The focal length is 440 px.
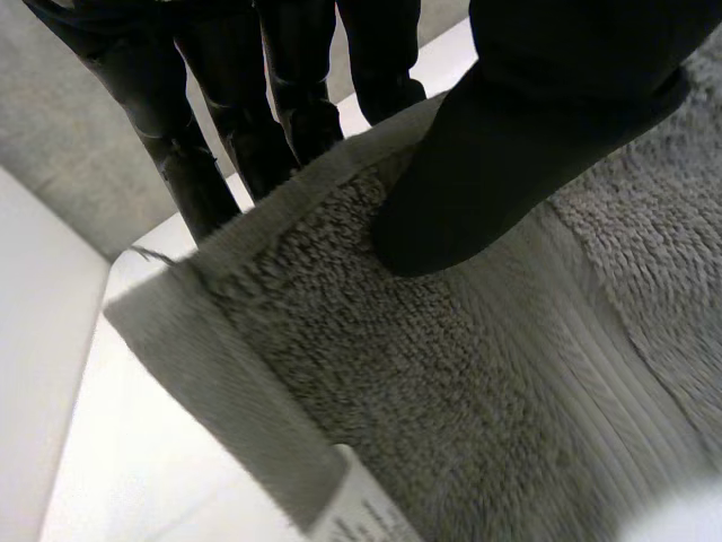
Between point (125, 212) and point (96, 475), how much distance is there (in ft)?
1.470

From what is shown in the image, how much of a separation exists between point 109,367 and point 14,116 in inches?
15.06

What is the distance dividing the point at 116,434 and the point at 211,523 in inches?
6.15

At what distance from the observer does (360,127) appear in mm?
601

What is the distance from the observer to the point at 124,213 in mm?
677

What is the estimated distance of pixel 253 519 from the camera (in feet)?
0.816

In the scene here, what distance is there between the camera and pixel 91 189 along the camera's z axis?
0.645 m

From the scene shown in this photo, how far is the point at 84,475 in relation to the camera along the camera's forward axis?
13.71 inches

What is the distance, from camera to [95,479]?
338 millimetres

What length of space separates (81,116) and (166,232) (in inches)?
7.36

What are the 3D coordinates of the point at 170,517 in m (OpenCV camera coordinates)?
(-0.121, 0.153, 0.277)

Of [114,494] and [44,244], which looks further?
[44,244]

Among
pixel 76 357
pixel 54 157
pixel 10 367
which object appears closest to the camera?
pixel 10 367

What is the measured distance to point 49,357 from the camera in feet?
1.465

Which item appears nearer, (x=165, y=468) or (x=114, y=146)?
(x=165, y=468)

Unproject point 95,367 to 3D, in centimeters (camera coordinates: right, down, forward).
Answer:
(-28.3, 9.9, 46.6)

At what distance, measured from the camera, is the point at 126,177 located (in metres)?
0.655

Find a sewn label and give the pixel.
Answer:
(361, 514)
